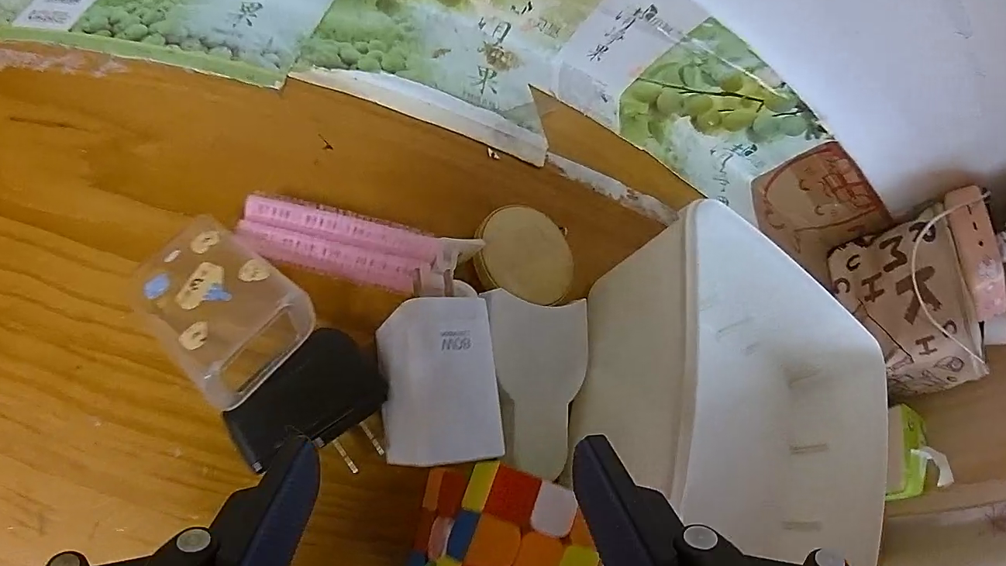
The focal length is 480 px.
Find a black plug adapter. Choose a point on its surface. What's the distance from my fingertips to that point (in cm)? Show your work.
Where the fingertips would meet: at (440, 445), depth ≈ 13.1 cm
Black plug adapter: at (309, 397), depth ≈ 16.4 cm
Forward = object depth - fingertip depth = 16.4 - 13.1 = 3.3 cm
Right of the fingertips ≈ -4.7 cm
Down from the fingertips ≈ -0.8 cm
Total distance = √(forward² + right² + down²) = √(3.3² + (-4.7)² + (-0.8)²) = 5.8 cm
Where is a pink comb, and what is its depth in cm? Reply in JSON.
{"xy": [332, 242], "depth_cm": 18.4}
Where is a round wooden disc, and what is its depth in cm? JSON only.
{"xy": [526, 265], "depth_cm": 22.0}
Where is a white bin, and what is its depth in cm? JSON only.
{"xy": [735, 362], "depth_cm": 28.4}
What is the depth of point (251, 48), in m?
0.216
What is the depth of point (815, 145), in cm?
27.8
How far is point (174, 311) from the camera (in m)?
0.141
